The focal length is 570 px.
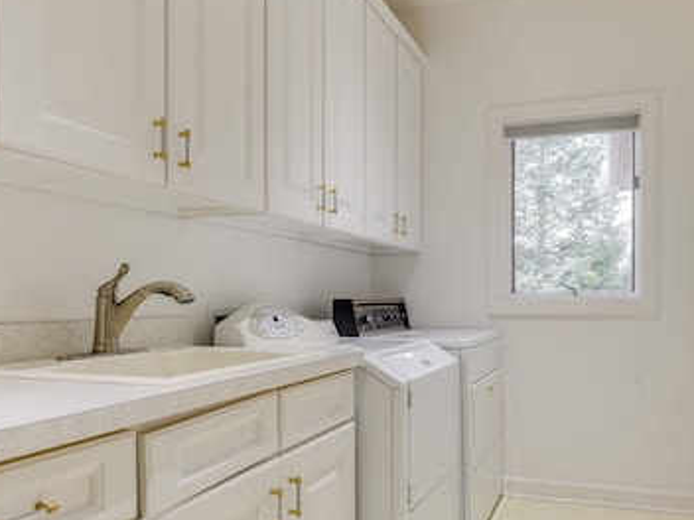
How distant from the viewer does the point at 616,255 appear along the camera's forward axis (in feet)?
9.36

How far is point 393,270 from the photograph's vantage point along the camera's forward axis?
3.26 meters

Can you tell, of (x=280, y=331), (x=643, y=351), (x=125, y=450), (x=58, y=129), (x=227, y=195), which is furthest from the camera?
(x=643, y=351)

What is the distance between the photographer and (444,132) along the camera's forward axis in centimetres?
319

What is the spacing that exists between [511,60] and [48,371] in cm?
270

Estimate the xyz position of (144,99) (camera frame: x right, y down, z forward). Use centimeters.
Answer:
(-45, -36, 142)

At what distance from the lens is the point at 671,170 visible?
2671 millimetres

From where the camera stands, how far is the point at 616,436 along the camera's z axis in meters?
2.71

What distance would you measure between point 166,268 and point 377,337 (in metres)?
1.03

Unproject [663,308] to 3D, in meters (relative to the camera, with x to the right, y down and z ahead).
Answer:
(1.58, 0.24, 2.64)

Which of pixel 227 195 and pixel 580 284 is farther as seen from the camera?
pixel 580 284

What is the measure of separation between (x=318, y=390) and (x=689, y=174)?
2225mm

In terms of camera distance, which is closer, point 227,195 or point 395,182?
point 227,195

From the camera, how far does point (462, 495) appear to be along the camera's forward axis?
225 cm

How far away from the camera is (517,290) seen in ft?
10.0

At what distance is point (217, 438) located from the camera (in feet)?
3.70

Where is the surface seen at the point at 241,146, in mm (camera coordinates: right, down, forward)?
(-284, -315, 1706)

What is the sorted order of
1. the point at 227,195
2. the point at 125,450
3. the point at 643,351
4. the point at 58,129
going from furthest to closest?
the point at 643,351 → the point at 227,195 → the point at 58,129 → the point at 125,450

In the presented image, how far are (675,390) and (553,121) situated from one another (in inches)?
60.0

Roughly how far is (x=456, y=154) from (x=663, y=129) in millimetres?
1065

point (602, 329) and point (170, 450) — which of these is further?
point (602, 329)

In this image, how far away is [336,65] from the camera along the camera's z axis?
7.40 feet

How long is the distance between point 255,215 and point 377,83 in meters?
1.09
